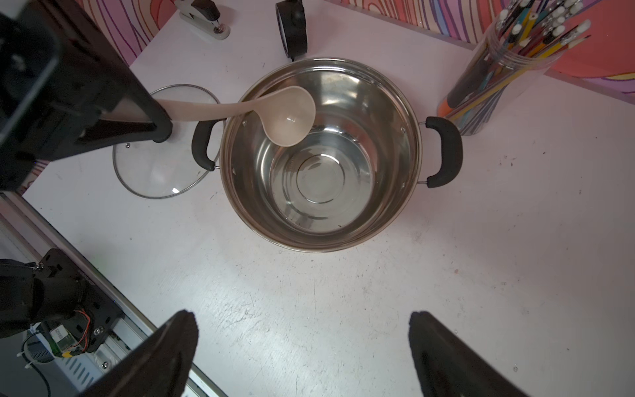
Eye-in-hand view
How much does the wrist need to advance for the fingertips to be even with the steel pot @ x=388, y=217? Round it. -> approx. 6 in
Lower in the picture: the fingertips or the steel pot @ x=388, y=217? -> the fingertips
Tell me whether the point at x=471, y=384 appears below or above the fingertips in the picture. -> below
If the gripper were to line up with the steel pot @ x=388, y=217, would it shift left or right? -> right
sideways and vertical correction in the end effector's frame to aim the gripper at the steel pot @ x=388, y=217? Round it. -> right 4 in; down 2 in
